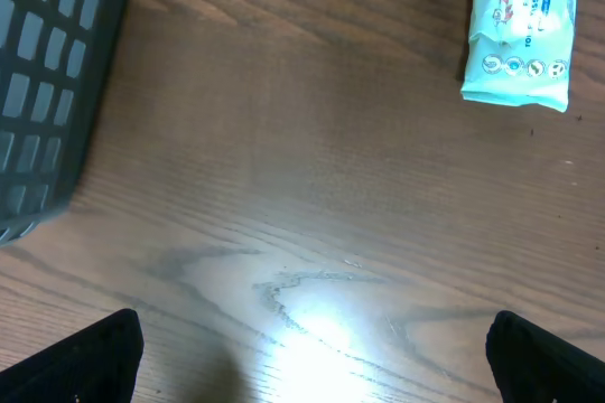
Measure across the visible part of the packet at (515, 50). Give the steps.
Real size ≈ 6.8 cm
Edge pixels: (469, 46), (569, 56)
Size in the image = √((569 - 469)² + (56 - 46)²) = 100 px
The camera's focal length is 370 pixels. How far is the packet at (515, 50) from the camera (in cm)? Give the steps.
Distance from the camera = focal length × real size / size in the image = 370 × 6.8 / 100 = 25.2 cm
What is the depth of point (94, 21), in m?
0.27
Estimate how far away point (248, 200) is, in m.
0.31
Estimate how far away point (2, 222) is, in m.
0.24
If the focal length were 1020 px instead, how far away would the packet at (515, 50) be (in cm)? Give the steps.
Distance from the camera = focal length × real size / size in the image = 1020 × 6.8 / 100 = 69.4 cm
